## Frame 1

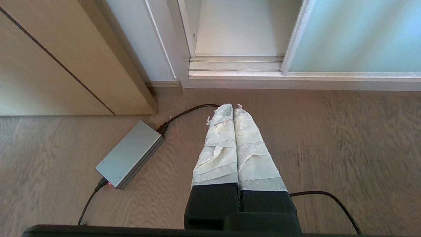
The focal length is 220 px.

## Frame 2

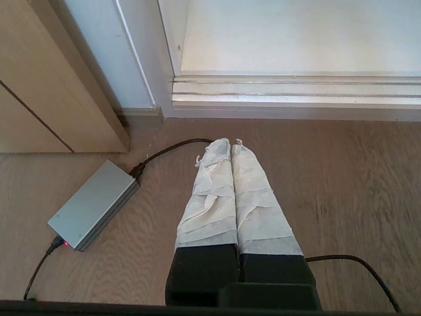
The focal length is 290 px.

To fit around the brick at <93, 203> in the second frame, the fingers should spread 11 cm.
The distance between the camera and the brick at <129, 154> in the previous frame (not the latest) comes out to 70 cm.
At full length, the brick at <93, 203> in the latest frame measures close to 21 cm.
